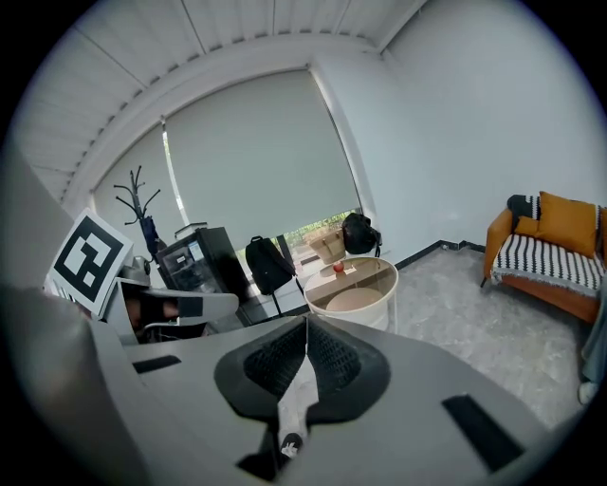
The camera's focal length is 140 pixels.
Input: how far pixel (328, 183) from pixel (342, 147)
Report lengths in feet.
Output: about 1.4 feet
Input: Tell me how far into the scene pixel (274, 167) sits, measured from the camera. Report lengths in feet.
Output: about 4.2 feet
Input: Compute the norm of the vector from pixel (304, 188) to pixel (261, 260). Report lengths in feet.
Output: about 2.6 feet
